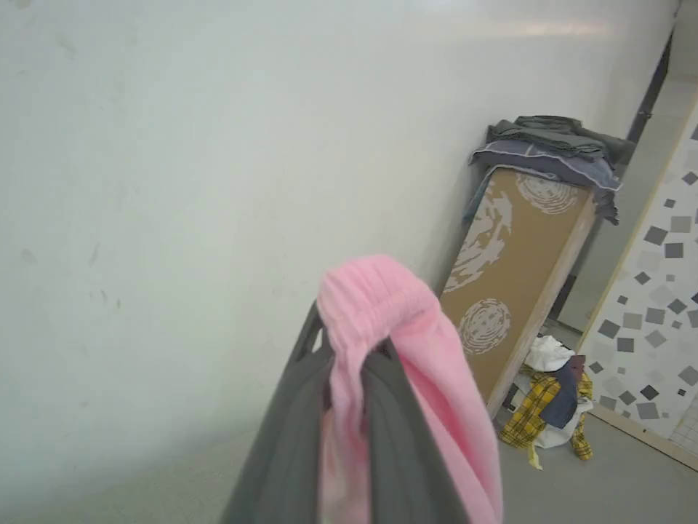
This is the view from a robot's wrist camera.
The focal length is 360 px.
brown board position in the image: (518, 263)
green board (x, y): Not in view.
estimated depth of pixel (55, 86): 35.0 centimeters.
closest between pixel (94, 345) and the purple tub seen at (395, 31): Not in this picture.
